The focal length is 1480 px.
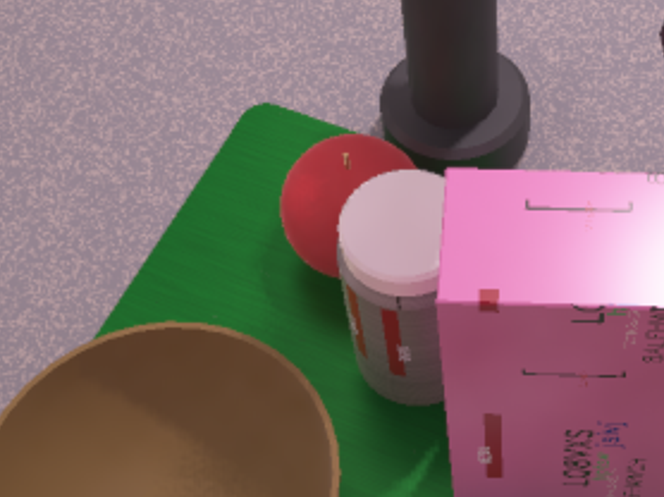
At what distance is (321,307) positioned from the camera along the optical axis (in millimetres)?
751

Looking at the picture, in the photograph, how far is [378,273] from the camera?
622 mm

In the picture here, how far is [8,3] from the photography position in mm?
887

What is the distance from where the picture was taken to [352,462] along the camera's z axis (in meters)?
0.703

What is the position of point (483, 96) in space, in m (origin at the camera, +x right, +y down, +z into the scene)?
(0.077, -0.077, 0.745)

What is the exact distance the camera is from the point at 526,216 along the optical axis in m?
0.526

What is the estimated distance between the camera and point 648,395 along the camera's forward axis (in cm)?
55.4

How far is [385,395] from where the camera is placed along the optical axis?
71.1 centimetres

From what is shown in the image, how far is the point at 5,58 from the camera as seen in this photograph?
86.4 cm

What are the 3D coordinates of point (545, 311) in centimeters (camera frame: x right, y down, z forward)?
(7.4, 2.2, 50.9)

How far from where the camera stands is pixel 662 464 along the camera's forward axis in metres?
0.605
